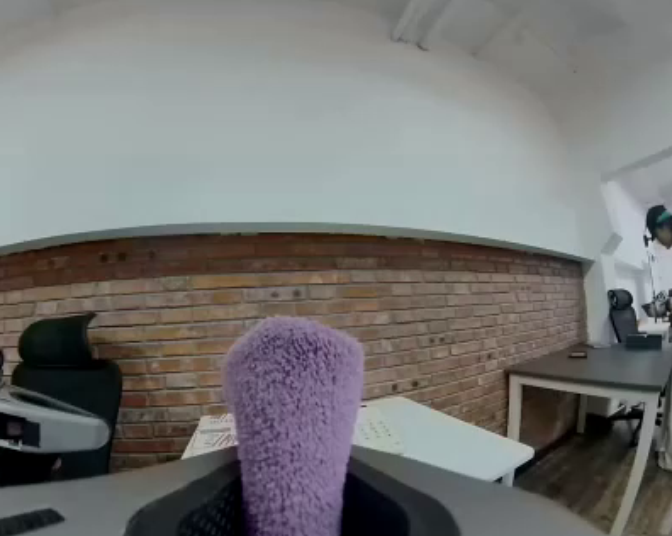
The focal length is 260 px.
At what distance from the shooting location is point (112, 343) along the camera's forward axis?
0.68 metres

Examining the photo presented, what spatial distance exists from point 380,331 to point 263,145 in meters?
0.86

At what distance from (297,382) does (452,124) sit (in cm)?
164.5

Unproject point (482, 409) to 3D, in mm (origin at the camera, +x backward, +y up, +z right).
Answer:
(-1152, -708, 802)

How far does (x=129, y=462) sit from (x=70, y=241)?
2.788 ft

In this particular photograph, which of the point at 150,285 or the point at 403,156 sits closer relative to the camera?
the point at 150,285

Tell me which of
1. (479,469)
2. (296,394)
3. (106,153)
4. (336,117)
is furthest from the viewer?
(336,117)

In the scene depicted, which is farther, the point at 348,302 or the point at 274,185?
the point at 348,302

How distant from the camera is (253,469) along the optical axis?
53 mm

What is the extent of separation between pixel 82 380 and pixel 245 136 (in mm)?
983

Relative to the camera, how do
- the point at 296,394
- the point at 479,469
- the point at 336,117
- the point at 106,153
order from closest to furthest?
1. the point at 296,394
2. the point at 479,469
3. the point at 106,153
4. the point at 336,117

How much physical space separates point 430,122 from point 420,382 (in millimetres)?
1266

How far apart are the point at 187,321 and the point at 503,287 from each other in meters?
1.60

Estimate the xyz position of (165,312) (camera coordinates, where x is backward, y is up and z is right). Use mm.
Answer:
(-775, -143, -602)

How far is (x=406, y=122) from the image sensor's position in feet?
3.92

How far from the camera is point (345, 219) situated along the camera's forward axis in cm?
94.4

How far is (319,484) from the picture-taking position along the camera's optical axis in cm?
5.4

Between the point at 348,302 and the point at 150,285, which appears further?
the point at 348,302

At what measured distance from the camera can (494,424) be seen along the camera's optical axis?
116.5cm

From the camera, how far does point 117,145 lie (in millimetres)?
717

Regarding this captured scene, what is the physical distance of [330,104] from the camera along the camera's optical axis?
1.06 metres

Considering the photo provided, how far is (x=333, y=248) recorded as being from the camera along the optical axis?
105.8 cm

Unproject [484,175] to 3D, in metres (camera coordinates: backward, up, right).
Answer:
(-1.314, 0.512, 0.798)
